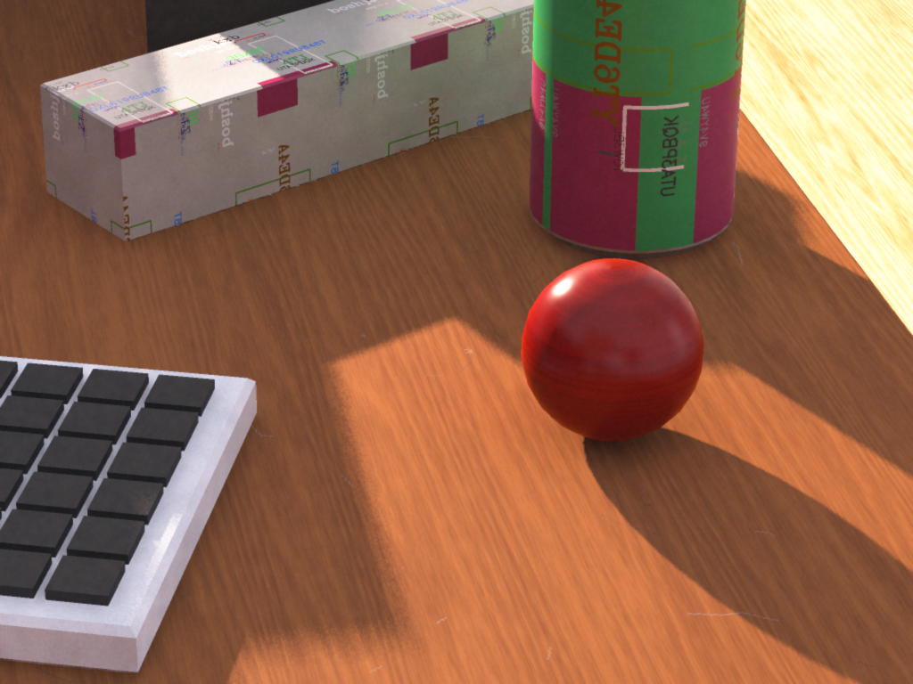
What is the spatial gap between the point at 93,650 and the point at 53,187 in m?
0.27

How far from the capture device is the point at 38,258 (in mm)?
898

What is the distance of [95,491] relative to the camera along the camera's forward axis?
29.46 inches

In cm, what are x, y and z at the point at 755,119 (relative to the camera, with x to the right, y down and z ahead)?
(31.3, -23.2, 298.0)

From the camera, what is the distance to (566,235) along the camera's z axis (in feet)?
2.96

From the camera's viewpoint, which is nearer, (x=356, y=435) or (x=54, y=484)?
(x=54, y=484)

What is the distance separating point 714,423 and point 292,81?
0.20 metres

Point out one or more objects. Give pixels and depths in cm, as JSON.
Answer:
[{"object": "ball", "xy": [612, 349], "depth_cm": 77.0}]

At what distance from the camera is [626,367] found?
0.77 m

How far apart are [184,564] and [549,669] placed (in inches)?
4.00

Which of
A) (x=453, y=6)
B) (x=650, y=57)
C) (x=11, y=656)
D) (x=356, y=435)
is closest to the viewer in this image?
(x=11, y=656)

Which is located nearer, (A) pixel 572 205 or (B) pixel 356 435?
(B) pixel 356 435

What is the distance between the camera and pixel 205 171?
918 mm

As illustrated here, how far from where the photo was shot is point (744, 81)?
3069mm

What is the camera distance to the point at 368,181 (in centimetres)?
95.1

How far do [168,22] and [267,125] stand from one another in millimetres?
99

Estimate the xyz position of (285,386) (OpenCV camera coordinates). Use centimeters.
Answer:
(-5.0, 1.3, 82.7)

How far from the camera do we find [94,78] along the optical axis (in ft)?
3.03
